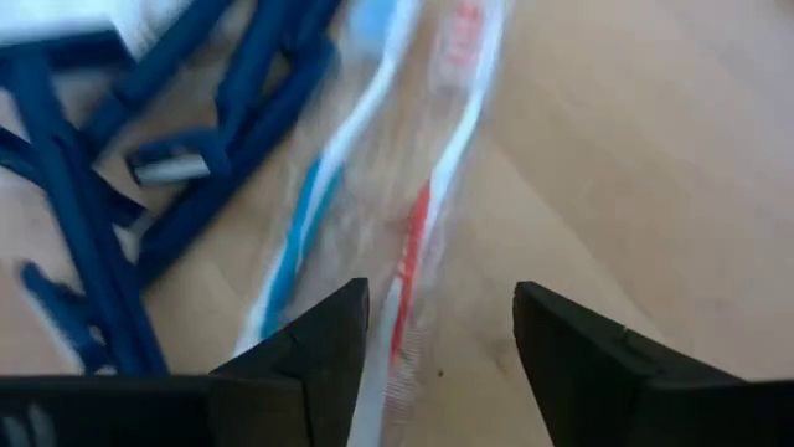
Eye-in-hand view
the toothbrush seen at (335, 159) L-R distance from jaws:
30 millimeters left.
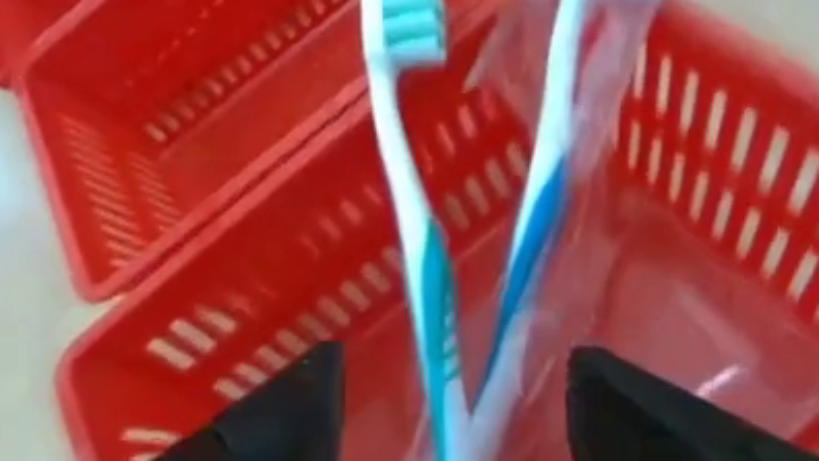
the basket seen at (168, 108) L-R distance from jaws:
93 millimeters left.
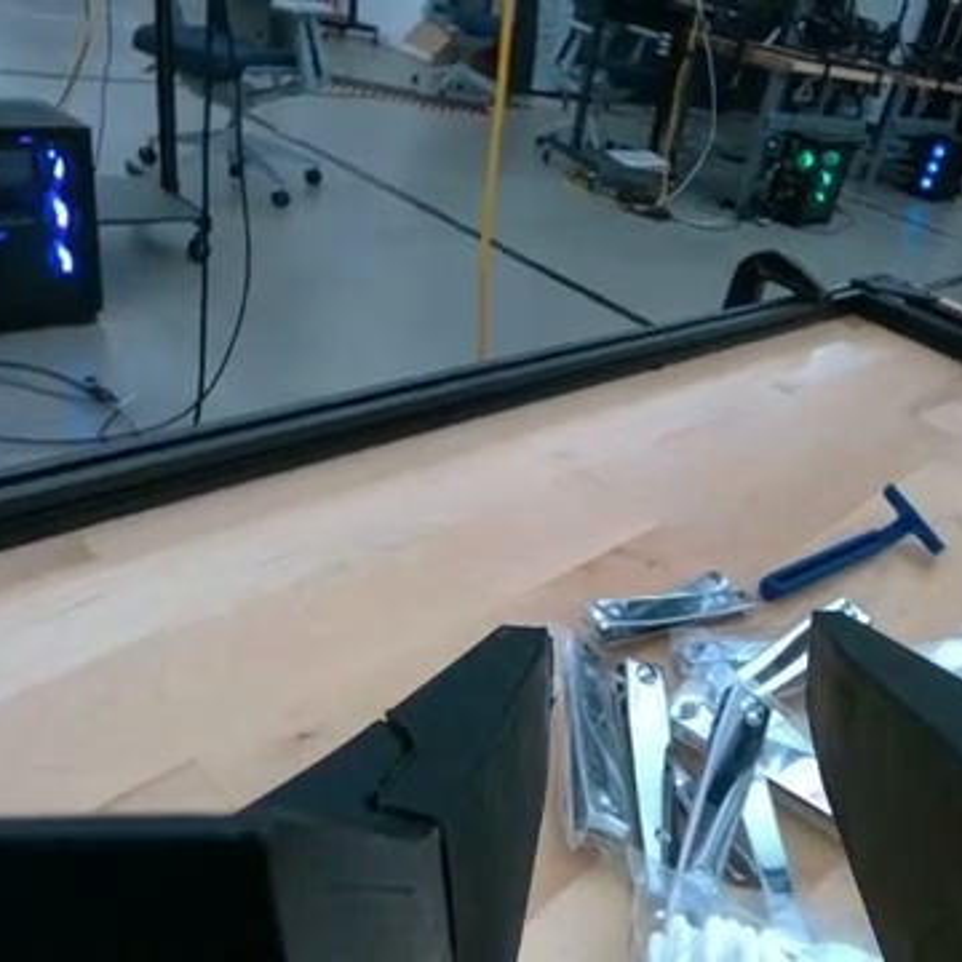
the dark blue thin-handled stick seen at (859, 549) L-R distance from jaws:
109 millimeters right.
